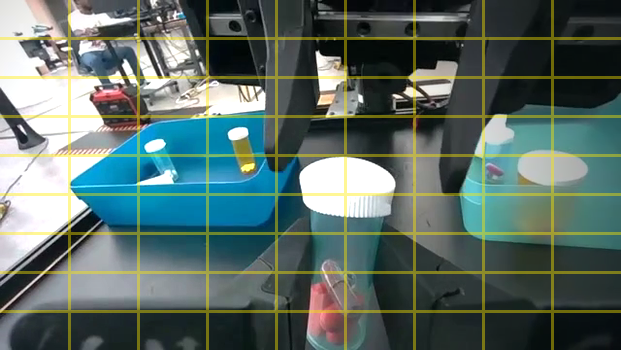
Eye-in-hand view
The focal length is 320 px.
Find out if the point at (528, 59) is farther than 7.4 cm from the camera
Yes.
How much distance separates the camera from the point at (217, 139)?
About 50.5 cm.
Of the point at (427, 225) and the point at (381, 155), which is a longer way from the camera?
The point at (381, 155).
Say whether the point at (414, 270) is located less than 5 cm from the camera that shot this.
No.
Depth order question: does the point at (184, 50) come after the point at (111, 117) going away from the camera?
Yes.
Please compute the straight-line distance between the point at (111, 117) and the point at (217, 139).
About 356.6 cm.
